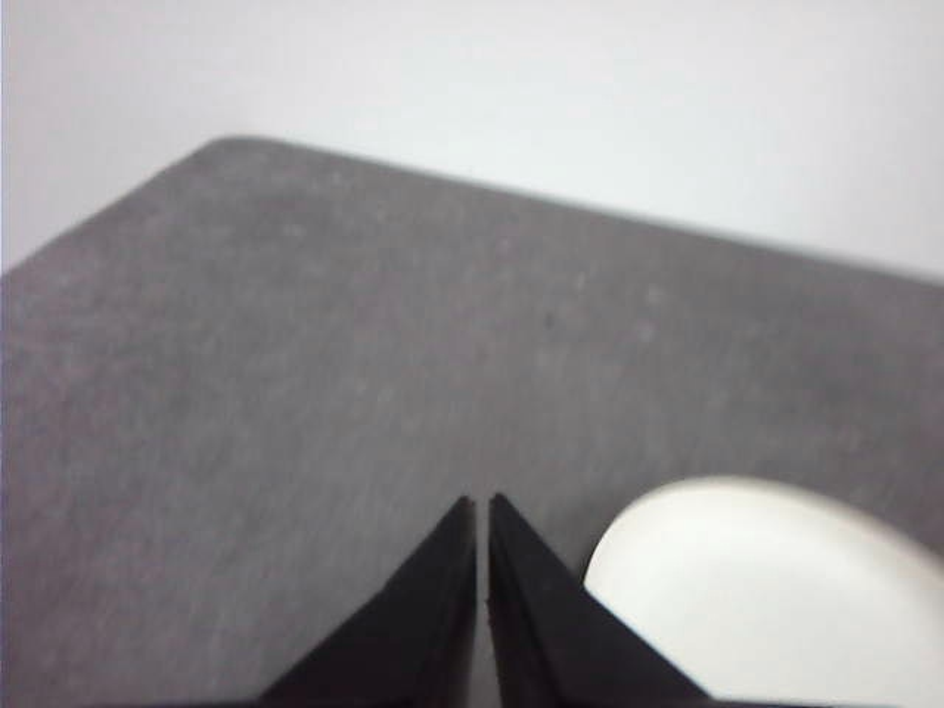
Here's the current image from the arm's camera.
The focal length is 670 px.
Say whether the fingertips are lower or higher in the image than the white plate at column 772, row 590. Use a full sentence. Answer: The fingertips are higher in the image.
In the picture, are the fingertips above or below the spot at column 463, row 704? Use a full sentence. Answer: The fingertips appear above the spot at column 463, row 704 in the picture.
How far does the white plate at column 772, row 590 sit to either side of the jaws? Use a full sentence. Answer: The lateral shift required before the jaws line up with the white plate is 13.6 centimetres to the right.
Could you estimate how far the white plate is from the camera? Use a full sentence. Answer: By my estimate, the white plate is 32.0 centimetres from the camera.
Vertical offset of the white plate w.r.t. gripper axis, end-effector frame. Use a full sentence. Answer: From the hand camera's perspective, the white plate is offset from the gripper centerline by 14.6 centimetres down.
